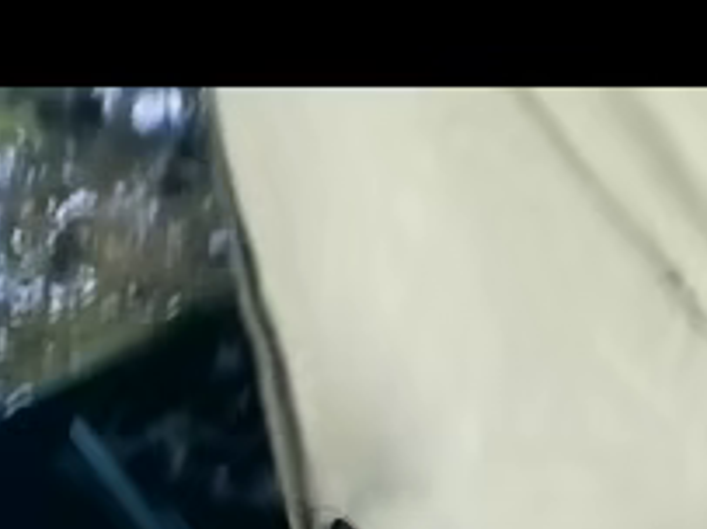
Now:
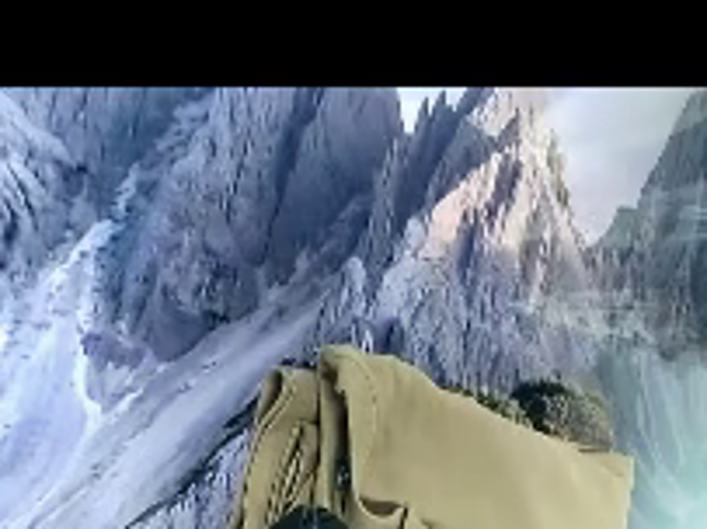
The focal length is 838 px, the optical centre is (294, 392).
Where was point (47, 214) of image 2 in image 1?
out of view
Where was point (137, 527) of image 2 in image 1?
out of view
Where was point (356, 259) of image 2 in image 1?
out of view
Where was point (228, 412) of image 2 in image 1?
out of view
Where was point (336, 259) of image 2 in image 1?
out of view
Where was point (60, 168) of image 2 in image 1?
out of view
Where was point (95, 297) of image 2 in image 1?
out of view
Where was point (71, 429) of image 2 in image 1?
out of view
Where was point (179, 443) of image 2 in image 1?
out of view
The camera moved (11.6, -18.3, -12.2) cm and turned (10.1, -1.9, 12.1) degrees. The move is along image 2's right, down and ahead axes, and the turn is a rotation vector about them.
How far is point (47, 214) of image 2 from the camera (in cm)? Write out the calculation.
In image 1: out of view, so can't triangulate
Depth ≈ 21.8 cm
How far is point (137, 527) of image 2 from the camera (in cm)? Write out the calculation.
In image 1: out of view, so can't triangulate
Depth ≈ 24.0 cm
